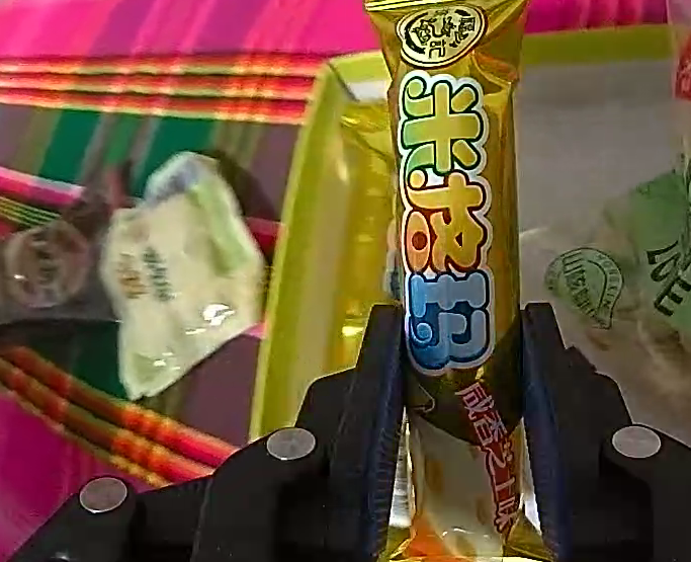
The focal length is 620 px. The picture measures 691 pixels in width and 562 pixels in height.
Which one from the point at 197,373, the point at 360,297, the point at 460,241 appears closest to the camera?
the point at 460,241

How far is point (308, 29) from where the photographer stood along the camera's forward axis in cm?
23.2

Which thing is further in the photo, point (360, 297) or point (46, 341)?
point (46, 341)

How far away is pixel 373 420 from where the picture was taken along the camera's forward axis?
91 millimetres

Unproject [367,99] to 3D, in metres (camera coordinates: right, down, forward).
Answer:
(0.006, -0.053, 0.177)

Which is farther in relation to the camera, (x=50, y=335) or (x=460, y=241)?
(x=50, y=335)

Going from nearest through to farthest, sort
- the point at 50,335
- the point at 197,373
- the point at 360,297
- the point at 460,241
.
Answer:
the point at 460,241, the point at 360,297, the point at 197,373, the point at 50,335

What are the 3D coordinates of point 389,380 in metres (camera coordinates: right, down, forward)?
(0.007, 0.016, 0.100)

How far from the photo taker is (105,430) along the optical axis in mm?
218

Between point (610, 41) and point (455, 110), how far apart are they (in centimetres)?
6.8

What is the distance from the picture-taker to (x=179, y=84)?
0.253m

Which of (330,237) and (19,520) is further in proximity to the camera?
(19,520)

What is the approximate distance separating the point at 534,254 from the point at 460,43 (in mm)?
76

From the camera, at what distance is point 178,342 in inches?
7.65

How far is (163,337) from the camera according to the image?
0.196 m

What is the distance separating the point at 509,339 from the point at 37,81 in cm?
30.7

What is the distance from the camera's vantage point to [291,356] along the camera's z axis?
159mm

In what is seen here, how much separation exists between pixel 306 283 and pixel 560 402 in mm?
88

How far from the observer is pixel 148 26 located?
0.911 feet

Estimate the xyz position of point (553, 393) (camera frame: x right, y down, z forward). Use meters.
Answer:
(0.031, 0.018, 0.091)

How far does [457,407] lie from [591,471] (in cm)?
3.6

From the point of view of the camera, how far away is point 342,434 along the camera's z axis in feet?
0.292

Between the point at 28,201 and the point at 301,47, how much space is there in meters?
0.157
